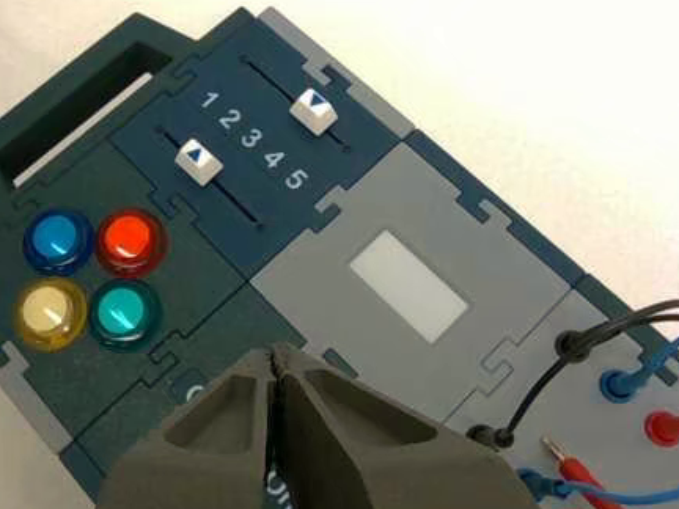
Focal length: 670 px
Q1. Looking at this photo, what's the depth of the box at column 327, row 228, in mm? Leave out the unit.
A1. 303

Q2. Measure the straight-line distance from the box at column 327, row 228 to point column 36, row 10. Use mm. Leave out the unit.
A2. 284

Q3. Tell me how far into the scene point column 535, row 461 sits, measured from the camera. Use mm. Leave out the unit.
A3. 281

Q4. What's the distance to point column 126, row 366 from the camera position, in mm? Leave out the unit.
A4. 275

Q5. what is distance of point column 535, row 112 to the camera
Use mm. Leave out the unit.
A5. 435

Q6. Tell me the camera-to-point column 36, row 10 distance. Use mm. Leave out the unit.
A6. 429

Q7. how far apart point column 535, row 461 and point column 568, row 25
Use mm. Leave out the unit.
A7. 298

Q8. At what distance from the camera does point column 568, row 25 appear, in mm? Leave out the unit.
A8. 457

